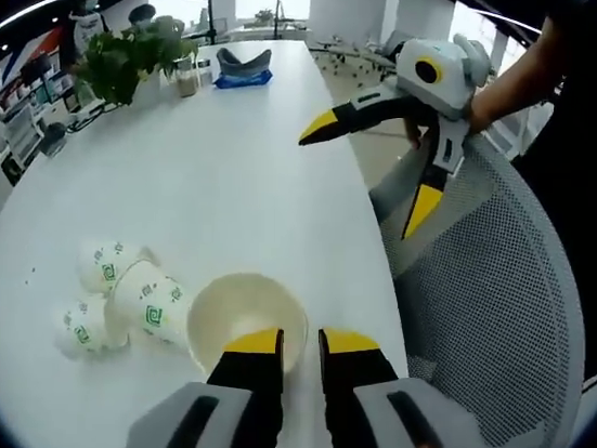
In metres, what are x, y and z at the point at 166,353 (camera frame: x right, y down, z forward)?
(-0.137, 0.135, 0.182)

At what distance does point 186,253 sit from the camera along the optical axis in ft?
0.841

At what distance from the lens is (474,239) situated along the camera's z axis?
0.209 m

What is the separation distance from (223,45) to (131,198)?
1.564 meters

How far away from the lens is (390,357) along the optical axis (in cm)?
19.5

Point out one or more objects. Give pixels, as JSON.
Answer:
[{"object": "grey mesh office chair", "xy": [489, 287]}, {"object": "potted plant", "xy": [126, 60]}]

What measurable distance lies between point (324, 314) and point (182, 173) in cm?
30.7

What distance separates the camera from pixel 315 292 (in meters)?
0.239

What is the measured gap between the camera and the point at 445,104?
0.158 meters

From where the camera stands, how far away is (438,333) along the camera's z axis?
0.222 m

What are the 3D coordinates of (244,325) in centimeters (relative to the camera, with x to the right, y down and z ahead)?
(-3.8, 7.1, 14.8)

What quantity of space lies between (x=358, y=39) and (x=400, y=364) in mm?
5270

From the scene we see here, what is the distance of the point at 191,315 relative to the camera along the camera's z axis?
4.87 inches

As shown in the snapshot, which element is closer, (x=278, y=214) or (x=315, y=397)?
(x=315, y=397)

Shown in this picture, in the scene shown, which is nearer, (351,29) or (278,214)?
(278,214)

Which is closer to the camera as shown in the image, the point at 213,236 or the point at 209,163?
the point at 213,236

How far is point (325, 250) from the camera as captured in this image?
0.889ft

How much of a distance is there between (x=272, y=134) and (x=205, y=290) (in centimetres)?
35.7
